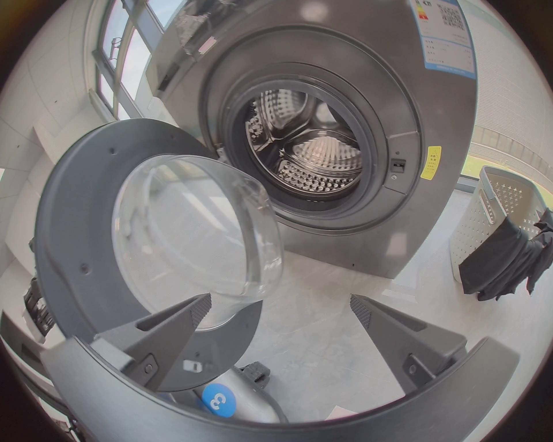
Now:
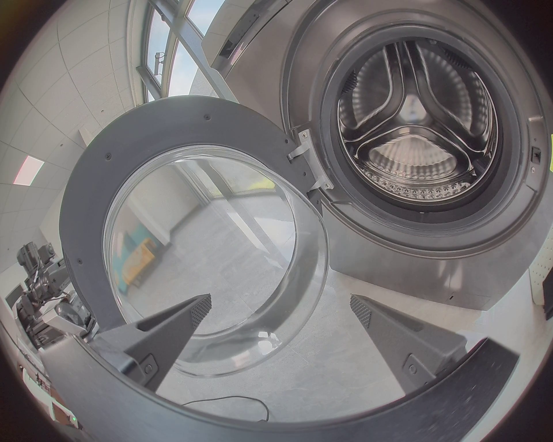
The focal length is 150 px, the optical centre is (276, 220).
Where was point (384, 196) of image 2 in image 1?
[284, 189]
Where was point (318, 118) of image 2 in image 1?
[226, 141]
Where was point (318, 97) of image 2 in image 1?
[223, 129]
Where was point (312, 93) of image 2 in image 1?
[219, 125]
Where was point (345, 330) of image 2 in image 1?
[276, 289]
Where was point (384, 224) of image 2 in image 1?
[283, 210]
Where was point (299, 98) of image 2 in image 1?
[212, 127]
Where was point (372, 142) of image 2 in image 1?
[295, 140]
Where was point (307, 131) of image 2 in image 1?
[222, 149]
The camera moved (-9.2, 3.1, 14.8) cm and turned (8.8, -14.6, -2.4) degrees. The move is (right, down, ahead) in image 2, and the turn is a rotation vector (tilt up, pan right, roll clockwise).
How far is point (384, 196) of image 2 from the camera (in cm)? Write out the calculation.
Match in image 1: (284, 189)
Lens distortion: too large to triangulate
Estimated depth: about 28.0 cm
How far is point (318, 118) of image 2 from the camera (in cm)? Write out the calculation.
Match in image 1: (226, 141)
Lens distortion: too large to triangulate
Estimated depth: about 20.9 cm
